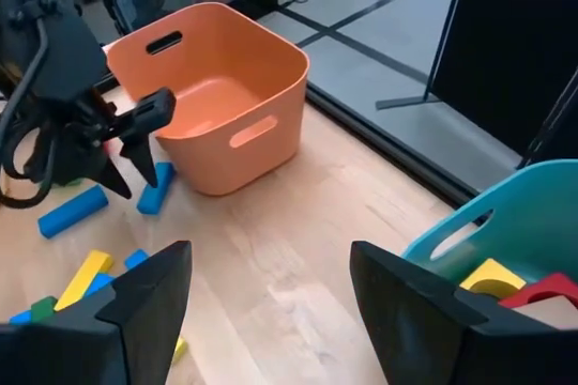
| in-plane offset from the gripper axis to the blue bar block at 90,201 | 21 centimetres to the left, 11 centimetres down. |
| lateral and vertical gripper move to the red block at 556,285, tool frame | 23 centimetres to the right, 10 centimetres down. |
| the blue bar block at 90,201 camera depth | 45 centimetres. |
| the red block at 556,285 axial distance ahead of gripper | 13 centimetres. |
